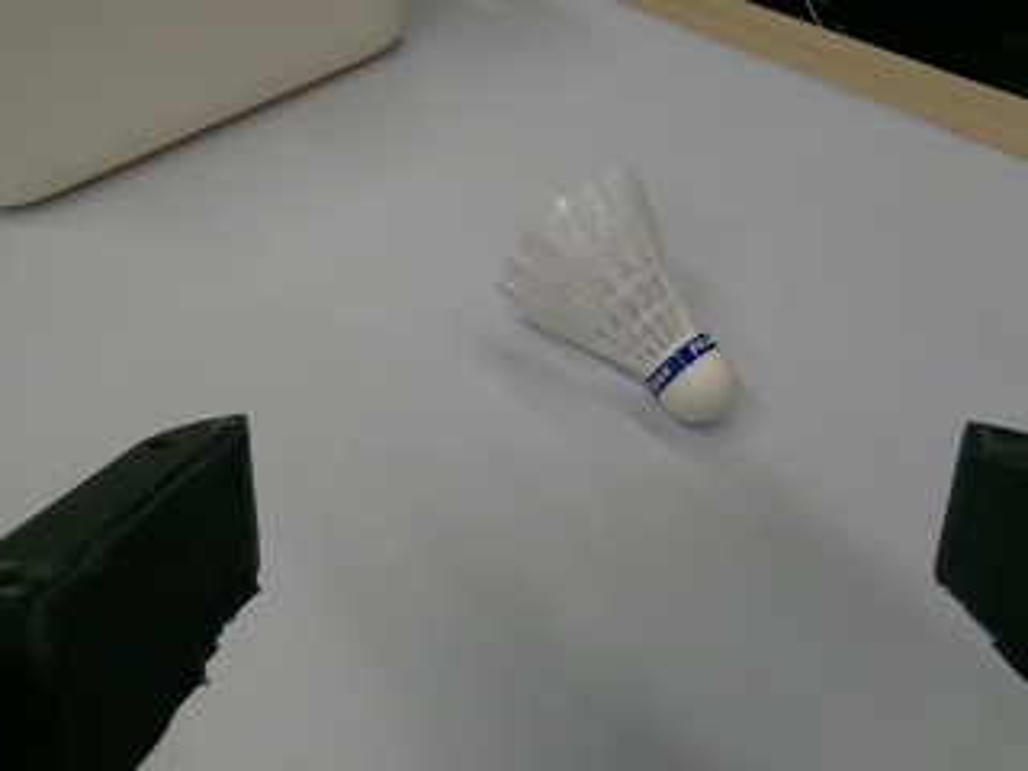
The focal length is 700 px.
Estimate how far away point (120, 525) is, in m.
0.066
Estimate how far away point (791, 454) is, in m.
0.219
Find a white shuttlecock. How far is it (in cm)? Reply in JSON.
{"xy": [634, 297], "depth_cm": 21.8}
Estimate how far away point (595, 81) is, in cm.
36.8
